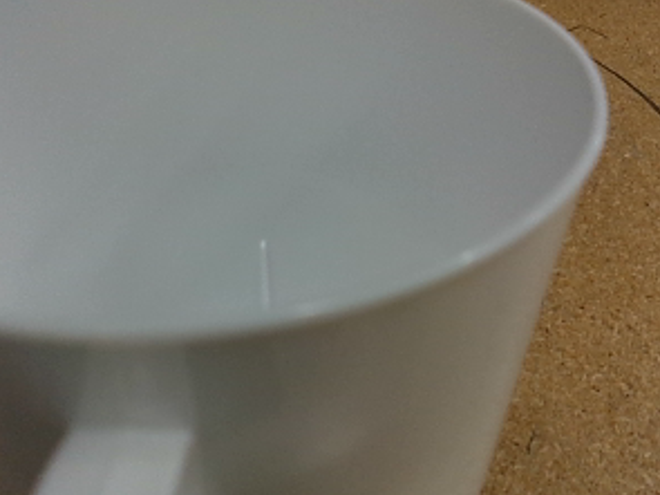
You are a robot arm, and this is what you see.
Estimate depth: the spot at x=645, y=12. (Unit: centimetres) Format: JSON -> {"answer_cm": 39.3}
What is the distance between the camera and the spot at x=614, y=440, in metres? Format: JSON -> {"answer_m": 0.206}
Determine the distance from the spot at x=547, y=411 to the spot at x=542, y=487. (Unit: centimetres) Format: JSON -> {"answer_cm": 2.5}
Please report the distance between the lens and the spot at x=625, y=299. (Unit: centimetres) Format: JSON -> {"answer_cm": 24.4}
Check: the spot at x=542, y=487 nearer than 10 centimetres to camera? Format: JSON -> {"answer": false}
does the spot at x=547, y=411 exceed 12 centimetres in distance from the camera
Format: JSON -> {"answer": true}
